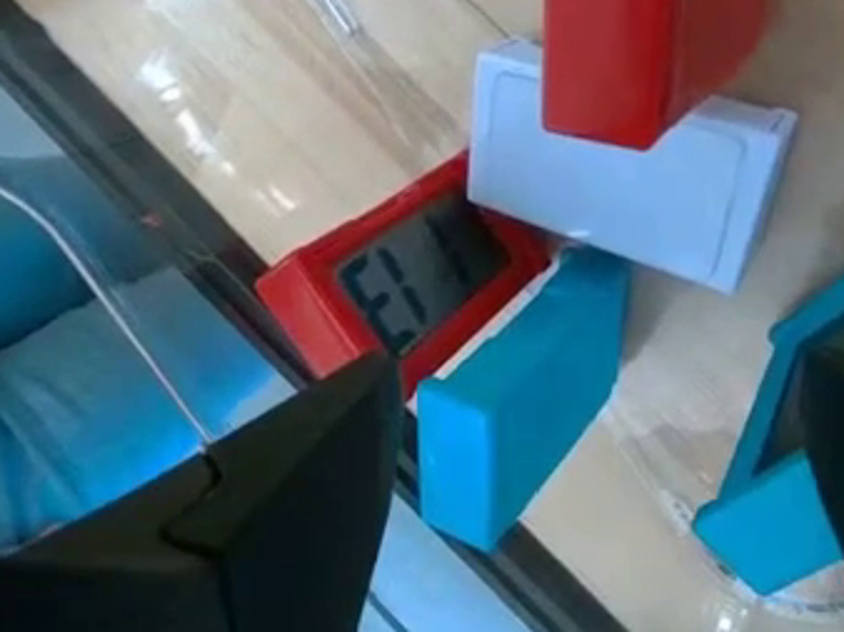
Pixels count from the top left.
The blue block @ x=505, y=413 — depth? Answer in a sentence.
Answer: The z-distance from the camera to the blue block @ x=505, y=413 is 14.4 cm.
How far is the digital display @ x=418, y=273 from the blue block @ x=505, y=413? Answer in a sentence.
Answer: The distance separating the digital display @ x=418, y=273 and the blue block @ x=505, y=413 is roughly 4.2 cm.
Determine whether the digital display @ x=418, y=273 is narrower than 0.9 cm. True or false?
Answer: False.
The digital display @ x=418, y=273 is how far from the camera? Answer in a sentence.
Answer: Seen from the camera, the digital display @ x=418, y=273 lies at a depth of 17.2 cm.
